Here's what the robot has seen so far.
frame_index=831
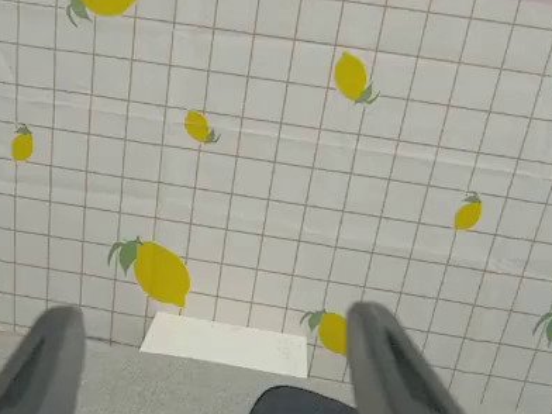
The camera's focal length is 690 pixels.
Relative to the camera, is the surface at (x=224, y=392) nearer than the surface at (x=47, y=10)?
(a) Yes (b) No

a

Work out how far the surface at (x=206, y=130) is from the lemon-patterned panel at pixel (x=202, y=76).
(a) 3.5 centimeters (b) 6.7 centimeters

b

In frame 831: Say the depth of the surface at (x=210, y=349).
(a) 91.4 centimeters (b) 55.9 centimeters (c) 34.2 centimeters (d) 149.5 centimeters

a

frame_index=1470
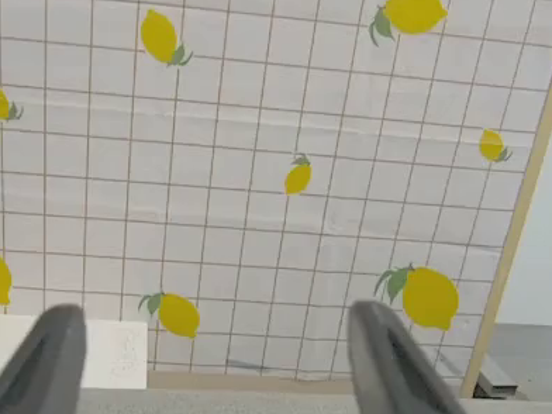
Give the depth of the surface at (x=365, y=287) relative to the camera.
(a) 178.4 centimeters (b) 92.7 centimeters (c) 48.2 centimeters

b

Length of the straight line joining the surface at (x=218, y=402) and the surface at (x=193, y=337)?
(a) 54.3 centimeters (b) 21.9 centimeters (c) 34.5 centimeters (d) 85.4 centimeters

a

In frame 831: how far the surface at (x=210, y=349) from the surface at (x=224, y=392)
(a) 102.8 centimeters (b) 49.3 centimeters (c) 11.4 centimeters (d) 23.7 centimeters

b

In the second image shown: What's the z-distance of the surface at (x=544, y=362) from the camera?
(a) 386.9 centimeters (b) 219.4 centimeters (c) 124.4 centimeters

c

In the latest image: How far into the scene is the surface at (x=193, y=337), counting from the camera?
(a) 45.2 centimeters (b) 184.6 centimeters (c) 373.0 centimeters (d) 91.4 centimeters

d

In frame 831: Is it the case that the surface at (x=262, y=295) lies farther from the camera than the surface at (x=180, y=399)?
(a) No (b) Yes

b

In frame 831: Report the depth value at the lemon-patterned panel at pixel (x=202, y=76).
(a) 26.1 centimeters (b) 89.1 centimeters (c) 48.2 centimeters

b

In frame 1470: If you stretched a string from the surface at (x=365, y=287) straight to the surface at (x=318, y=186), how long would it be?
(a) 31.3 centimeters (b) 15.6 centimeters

b

